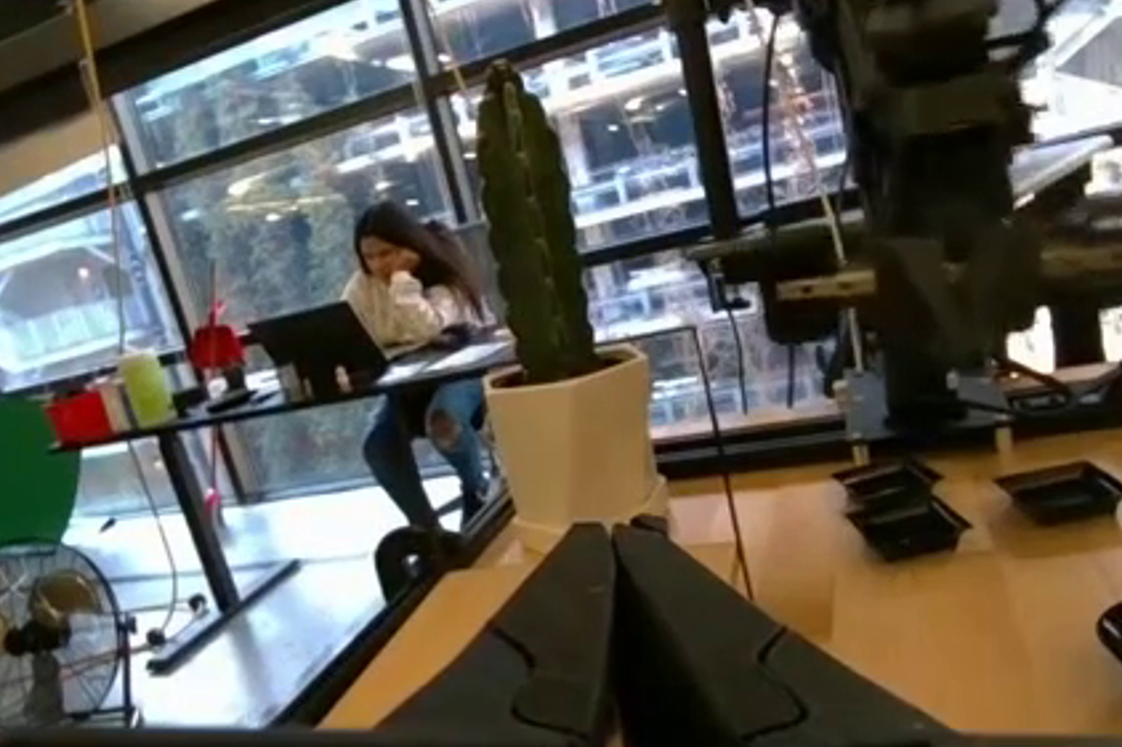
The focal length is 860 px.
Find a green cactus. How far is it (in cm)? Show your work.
Pixel: (519, 160)
Endpoints: (490, 229), (571, 214)
Size in pixels = sqrt((571 - 490)**2 + (229 - 214)**2) = 82 px
Actual size ~ 6.3 cm
Depth = focal length * actual size / size in pixels = 860 * 6.3 / 82 = 66.1 cm
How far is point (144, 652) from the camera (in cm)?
253.0
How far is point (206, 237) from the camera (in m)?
3.702
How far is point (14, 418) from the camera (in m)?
3.203
